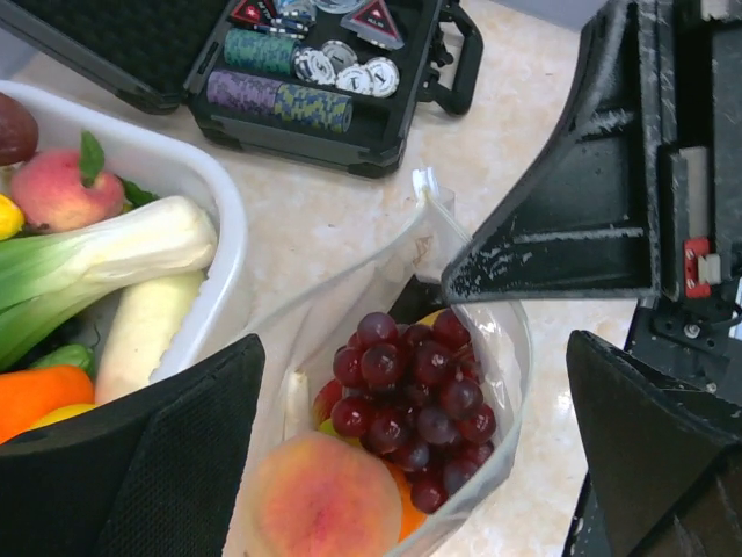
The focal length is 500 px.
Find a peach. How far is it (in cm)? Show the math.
Location: (64, 205)
Edge pixels: (53, 149), (79, 227)
Apparent span = √((79 - 53)² + (227 - 149)²) = 82 px
True span ≈ 6.0 cm
Distance = focal length × true span / apparent span = 500 × 6.0 / 82 = 36.6 cm
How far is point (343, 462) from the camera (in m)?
0.24
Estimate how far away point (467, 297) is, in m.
0.20
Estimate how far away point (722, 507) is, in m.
0.07
